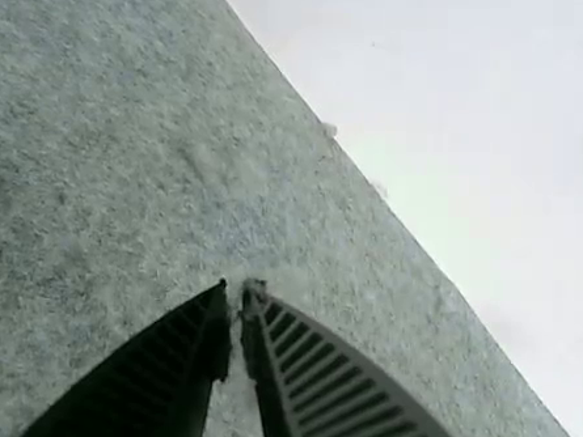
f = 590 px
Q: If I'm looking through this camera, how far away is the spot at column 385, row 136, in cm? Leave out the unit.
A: 48.8
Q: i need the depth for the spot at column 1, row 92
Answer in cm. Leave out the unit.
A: 25.3
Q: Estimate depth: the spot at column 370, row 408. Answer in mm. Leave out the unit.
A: 89
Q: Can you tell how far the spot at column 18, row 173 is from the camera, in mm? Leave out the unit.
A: 237
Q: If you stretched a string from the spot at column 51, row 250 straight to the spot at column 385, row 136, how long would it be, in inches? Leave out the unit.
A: 12.6
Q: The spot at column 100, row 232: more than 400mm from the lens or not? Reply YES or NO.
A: NO.
